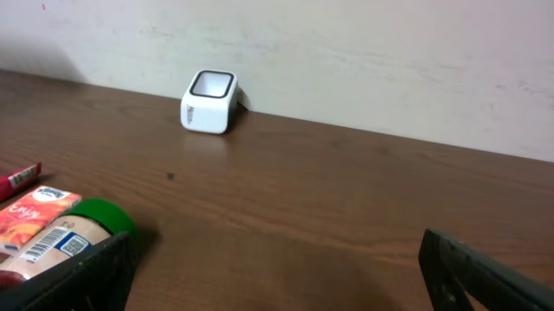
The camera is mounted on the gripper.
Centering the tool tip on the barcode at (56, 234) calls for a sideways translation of 16.8cm to the left.
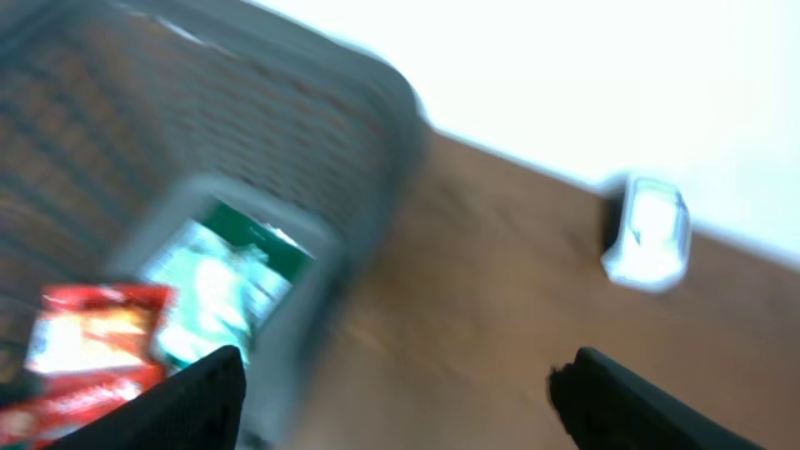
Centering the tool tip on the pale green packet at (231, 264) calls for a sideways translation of 18.5cm to the left.
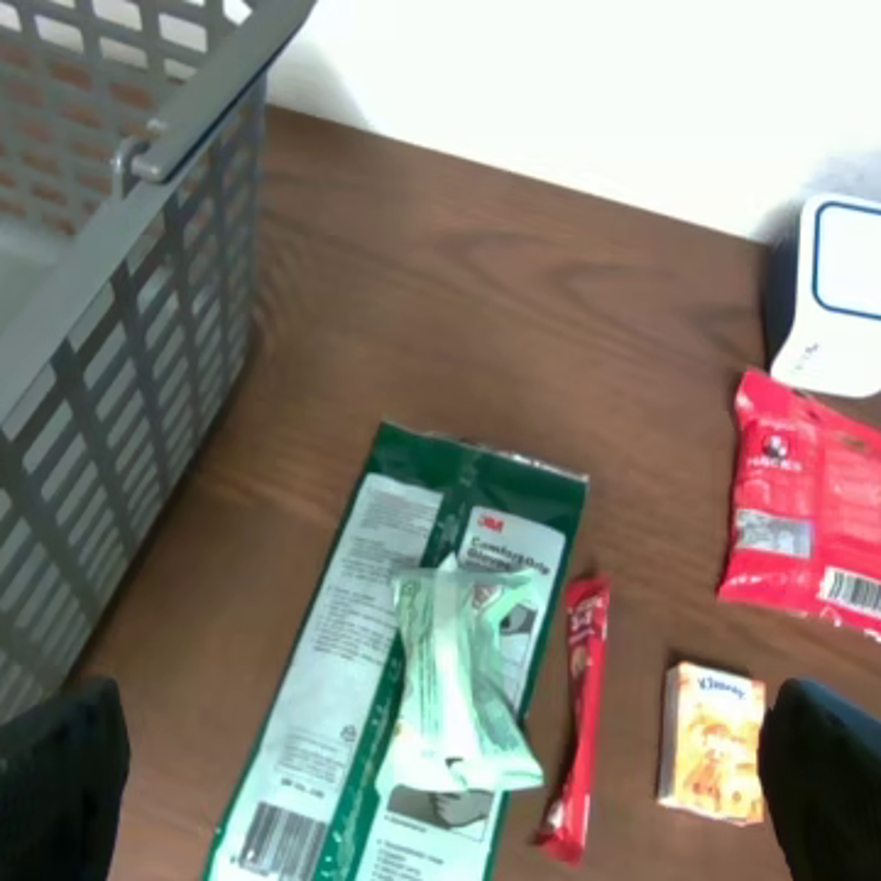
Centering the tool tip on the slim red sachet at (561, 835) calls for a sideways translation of 6.3cm to the right.
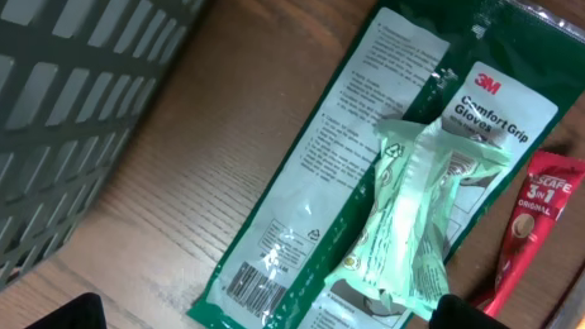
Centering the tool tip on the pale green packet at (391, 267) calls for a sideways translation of 7.7cm to the right.
